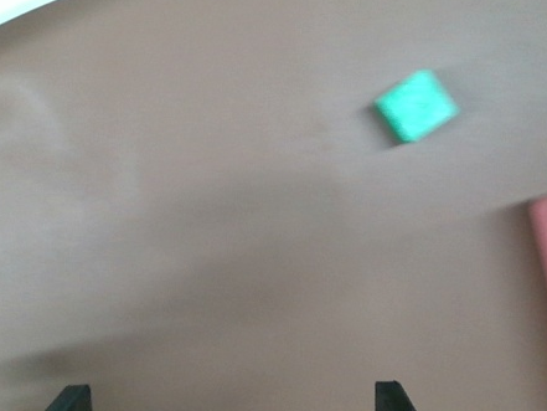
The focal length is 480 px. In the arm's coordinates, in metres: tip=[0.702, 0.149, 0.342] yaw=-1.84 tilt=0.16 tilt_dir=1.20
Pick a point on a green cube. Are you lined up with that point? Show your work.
Green cube: at (418, 106)
Spot straight below the gripper: (306, 237)
Gap right in the picture ≈ 0.106 m
Gap up in the picture ≈ 0.129 m
Picture right, in the arm's axes = (cos(yaw), sin(yaw)) = (cos(-1.84), sin(-1.84)) = (-0.266, -0.964)
Picture up, in the arm's axes = (-sin(yaw), cos(yaw)) = (0.964, -0.266)
Move = gap right × picture right + gap up × picture up = 0.106 × (-0.266, -0.964) + 0.129 × (0.964, -0.266) = (0.096, -0.136) m
Goal = tip + move = (0.702, 0.149) + (0.096, -0.136) = (0.798, 0.013) m
Length of the move = √(0.096² + (-0.136)²) = 0.166 m
Lined up (within 0.02 m)? 0.166 ≥ 0.02, so no
